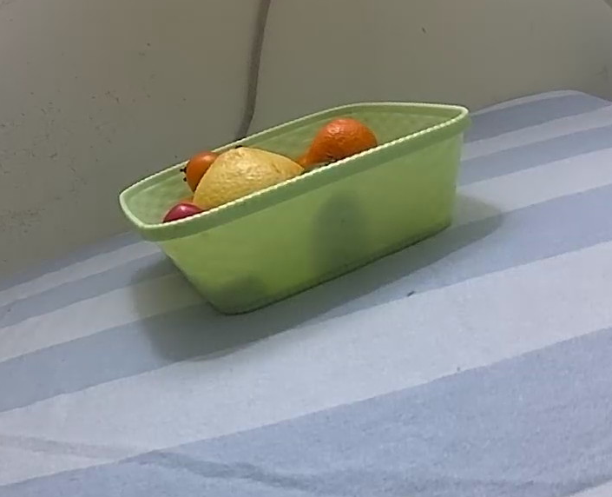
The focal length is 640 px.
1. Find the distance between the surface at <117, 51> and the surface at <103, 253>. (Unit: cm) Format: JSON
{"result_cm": 17.6}
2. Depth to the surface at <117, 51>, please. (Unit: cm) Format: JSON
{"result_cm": 52.8}
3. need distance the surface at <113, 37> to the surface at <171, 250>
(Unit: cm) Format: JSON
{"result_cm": 32.3}
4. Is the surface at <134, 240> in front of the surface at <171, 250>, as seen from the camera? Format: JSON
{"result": false}
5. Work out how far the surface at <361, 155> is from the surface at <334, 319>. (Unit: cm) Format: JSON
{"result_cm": 7.1}
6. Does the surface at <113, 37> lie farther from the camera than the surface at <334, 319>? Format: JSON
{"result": true}
